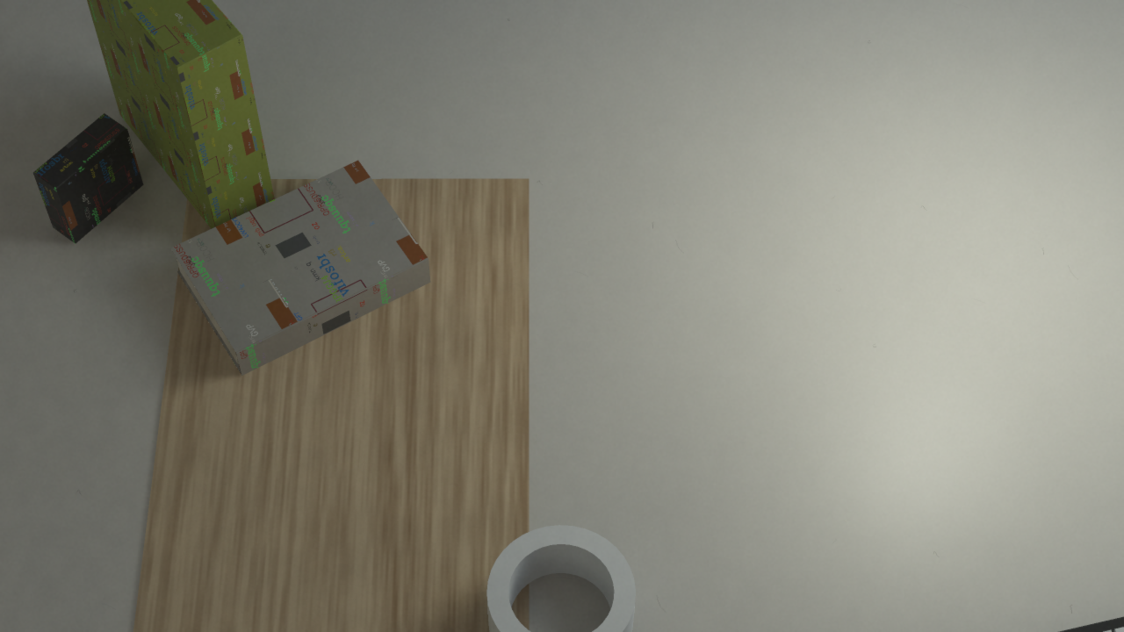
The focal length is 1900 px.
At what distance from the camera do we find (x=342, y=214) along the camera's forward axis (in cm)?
156.6

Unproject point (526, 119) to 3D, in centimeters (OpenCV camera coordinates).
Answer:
(-3.1, -17.3, 166.9)

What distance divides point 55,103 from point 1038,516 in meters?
0.908

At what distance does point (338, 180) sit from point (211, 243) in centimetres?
11.9

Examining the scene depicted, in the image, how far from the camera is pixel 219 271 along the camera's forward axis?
1.533 m

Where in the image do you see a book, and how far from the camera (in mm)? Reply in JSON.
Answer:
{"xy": [301, 266], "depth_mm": 1537}

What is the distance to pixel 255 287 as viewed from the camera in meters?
1.525

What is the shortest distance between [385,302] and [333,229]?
0.241 ft

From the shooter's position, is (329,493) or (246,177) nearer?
(329,493)

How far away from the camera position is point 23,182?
1627 millimetres

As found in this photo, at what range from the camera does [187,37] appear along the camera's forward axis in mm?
1431

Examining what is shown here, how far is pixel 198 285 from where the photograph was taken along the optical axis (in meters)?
1.526

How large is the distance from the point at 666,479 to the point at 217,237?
1.370ft

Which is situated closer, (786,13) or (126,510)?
(126,510)

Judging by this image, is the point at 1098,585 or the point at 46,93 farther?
the point at 46,93

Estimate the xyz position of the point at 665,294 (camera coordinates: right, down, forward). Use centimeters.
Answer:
(8.5, -1.8, 156.8)

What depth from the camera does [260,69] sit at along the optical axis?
169.9 cm

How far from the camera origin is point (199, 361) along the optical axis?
1.526 meters
